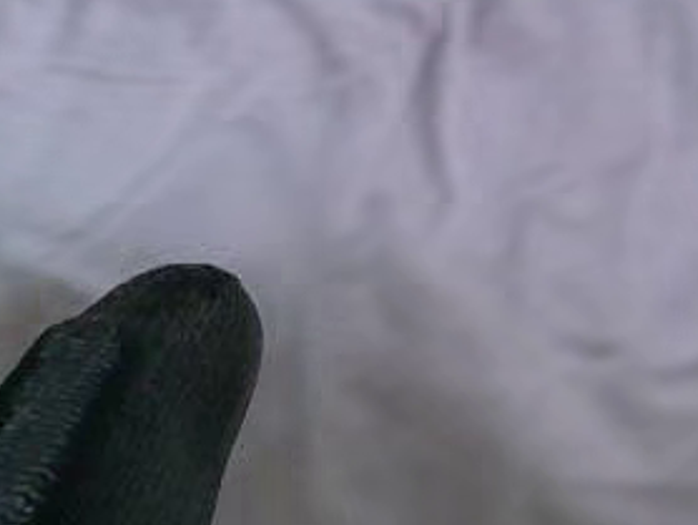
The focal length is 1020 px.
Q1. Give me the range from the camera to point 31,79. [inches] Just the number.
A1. 16.5

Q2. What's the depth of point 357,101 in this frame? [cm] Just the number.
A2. 35.2

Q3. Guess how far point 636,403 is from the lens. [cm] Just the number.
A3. 26.1

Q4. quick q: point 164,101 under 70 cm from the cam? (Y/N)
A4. Y

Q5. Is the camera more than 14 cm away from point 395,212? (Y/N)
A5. Y

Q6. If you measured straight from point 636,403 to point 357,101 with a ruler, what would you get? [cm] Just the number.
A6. 14.8

